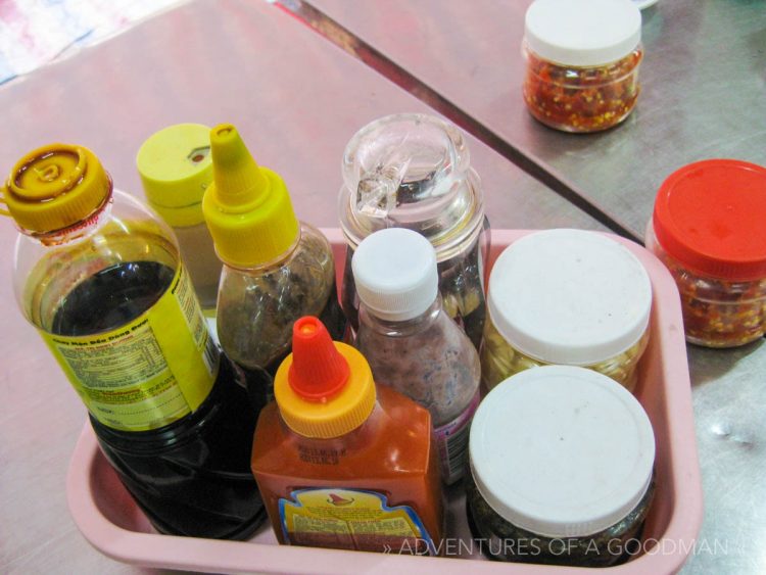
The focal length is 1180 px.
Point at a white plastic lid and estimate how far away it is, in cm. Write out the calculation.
Position in the image: (561, 451)
Opposite edges: (471, 435), (653, 466)
Size in the image = sqrt((653 - 471)^2 + (466 - 435)^2) = 185 px
True size: about 8.0 cm
Distance from the camera = focal length * true size / size in the image = 1180 * 8.0 / 185 = 51.0 cm
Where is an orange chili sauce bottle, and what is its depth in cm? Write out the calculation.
Position in the image: (345, 453)
Opposite edges: (294, 325), (398, 552)
Size in the image = sqrt((398 - 294)^2 + (552 - 325)^2) = 250 px
True size: about 10.4 cm
Distance from the camera = focal length * true size / size in the image = 1180 * 10.4 / 250 = 49.1 cm
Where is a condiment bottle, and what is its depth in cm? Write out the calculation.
Position in the image: (417, 338)
Opposite edges: (376, 232), (462, 475)
Size in the image = sqrt((462 - 376)^2 + (475 - 232)^2) = 258 px
True size: about 11.3 cm
Distance from the camera = focal length * true size / size in the image = 1180 * 11.3 / 258 = 51.7 cm
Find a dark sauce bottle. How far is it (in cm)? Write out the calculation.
Position in the image: (135, 346)
Opposite edges: (37, 150), (233, 536)
Size in the image = sqrt((233 - 37)^2 + (536 - 150)^2) = 433 px
True size: about 18.1 cm
Distance from the camera = focal length * true size / size in the image = 1180 * 18.1 / 433 = 49.3 cm
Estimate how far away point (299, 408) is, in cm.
47.4
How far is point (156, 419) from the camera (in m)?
0.500
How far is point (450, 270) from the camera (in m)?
0.555
